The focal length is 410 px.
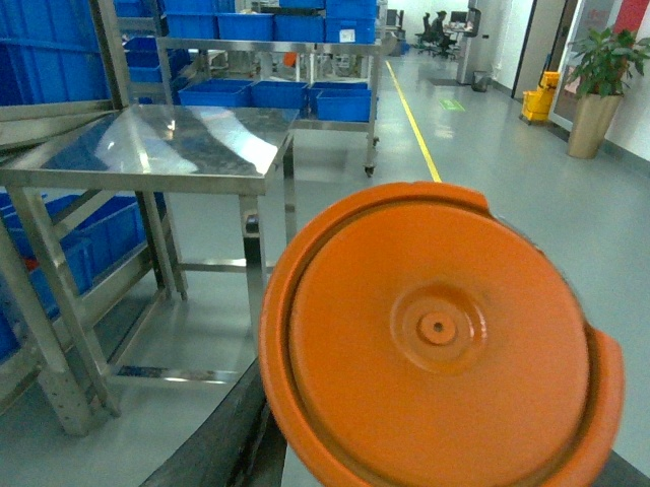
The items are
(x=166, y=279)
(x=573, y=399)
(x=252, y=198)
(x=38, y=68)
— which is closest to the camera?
(x=573, y=399)

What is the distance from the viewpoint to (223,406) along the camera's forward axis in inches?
2.81

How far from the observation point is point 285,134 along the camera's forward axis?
1.05m

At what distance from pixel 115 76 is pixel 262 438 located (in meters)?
1.43

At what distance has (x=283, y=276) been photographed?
0.07 meters

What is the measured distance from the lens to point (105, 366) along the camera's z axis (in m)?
1.12

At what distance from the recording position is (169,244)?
5.062 ft

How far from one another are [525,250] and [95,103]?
143.1cm

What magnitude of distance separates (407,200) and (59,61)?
4.458 feet

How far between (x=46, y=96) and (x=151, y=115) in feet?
0.84

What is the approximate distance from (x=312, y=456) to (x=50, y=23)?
1.37m

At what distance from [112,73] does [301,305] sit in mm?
1431

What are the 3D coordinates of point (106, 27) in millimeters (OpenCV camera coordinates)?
(-646, -644, 1156)

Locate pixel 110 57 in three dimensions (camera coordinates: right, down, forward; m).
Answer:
(-0.654, -0.577, 1.191)

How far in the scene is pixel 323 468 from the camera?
0.215 feet

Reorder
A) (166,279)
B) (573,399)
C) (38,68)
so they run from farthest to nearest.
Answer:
(166,279) → (38,68) → (573,399)

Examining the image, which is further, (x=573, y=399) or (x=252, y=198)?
(x=252, y=198)

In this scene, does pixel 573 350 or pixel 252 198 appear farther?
pixel 252 198

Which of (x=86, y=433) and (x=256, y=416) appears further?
(x=86, y=433)

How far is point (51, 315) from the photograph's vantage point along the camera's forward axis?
112.3 cm

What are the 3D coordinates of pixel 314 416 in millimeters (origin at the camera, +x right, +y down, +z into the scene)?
(-3, 27, 66)

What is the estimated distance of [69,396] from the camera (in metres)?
1.06

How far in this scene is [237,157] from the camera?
885 mm
